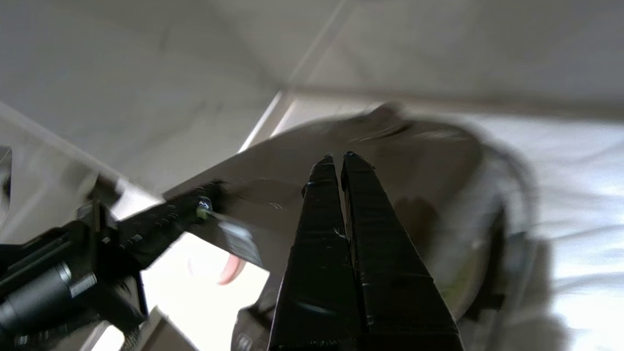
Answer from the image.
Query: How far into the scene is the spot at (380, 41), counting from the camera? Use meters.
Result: It's roughly 0.590 meters from the lens.
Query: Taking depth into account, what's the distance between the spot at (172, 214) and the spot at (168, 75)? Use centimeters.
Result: approx 56.3 centimeters
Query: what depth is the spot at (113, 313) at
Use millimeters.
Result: 225 millimeters.
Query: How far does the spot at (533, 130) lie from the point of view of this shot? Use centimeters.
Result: Its depth is about 51.2 centimeters.
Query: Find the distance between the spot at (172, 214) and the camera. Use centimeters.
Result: Depth: 25.1 centimeters.
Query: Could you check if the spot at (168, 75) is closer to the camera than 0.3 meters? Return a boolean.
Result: false
